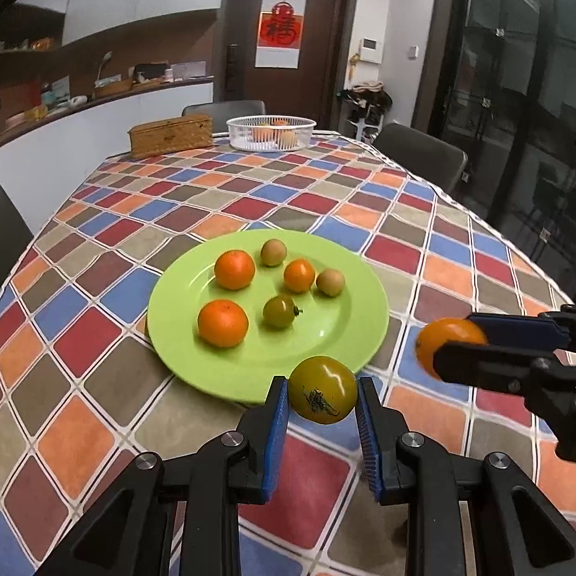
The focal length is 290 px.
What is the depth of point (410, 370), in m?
0.239
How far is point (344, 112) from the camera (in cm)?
189.6
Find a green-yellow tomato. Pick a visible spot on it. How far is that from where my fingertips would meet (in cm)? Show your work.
Where the fingertips would meet: pixel (321, 387), depth ≈ 13.1 cm
Green-yellow tomato: pixel (323, 388), depth ≈ 10.8 cm
Ahead = object depth − fingertip depth = 10.8 − 13.1 = -2.3 cm
Right of the fingertips ≈ 0.1 cm
Down from the fingertips ≈ -0.5 cm
Distance = √(ahead² + right² + down²) = √((-2.3)² + 0.1² + (-0.5)²) = 2.4 cm
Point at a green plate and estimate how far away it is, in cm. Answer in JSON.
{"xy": [349, 331], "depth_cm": 24.8}
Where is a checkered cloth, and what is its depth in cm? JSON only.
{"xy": [89, 439], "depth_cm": 15.3}
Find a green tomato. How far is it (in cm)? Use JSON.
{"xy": [279, 312], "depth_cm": 23.9}
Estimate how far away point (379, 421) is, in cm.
9.0
